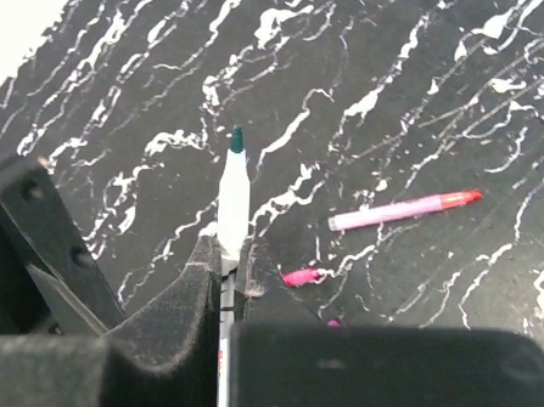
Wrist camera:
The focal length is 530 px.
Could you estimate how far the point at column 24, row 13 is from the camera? 24 inches
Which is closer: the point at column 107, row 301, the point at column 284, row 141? the point at column 107, row 301
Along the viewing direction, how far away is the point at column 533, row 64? 14 inches
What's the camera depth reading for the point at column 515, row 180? 14 inches
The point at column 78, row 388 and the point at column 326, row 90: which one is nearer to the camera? the point at column 78, row 388
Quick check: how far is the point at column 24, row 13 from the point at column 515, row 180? 22 inches
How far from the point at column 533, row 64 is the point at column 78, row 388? 16 inches
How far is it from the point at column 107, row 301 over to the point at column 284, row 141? 10 inches
